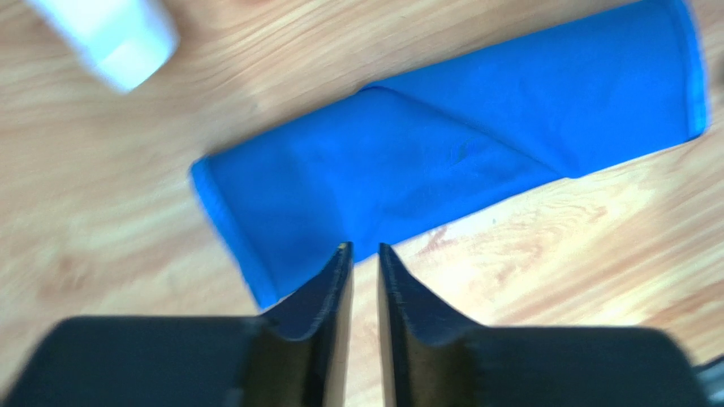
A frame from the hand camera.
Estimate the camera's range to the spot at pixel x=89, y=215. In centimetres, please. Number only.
18.0
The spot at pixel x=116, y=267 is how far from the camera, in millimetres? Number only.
189
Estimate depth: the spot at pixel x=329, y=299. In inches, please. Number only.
3.5
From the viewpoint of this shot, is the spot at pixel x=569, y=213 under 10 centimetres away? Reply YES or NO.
NO
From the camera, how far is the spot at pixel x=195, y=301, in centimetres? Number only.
20.2
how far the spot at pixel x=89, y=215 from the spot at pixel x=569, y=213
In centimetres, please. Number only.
27.1
